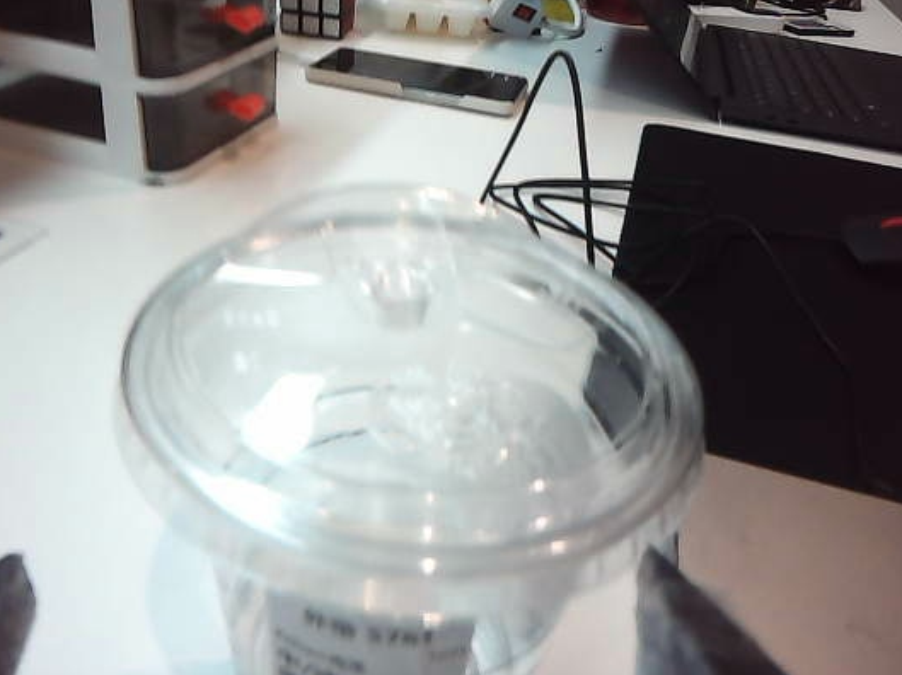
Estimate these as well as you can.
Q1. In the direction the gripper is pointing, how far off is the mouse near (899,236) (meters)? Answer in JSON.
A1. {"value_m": 0.28}

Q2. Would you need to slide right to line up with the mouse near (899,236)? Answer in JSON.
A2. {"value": true}

